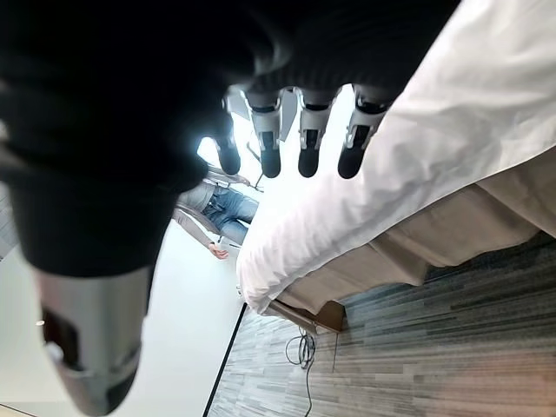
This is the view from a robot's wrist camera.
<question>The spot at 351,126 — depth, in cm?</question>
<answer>approx. 13.2 cm</answer>
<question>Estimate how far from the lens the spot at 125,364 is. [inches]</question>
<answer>approx. 3.4 in</answer>
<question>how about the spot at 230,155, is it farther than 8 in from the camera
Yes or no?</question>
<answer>no</answer>
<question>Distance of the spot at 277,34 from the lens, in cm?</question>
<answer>approx. 6.2 cm</answer>
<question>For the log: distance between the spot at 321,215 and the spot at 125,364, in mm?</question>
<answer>approx. 438 mm</answer>
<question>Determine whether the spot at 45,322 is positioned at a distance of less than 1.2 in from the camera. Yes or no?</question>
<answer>no</answer>
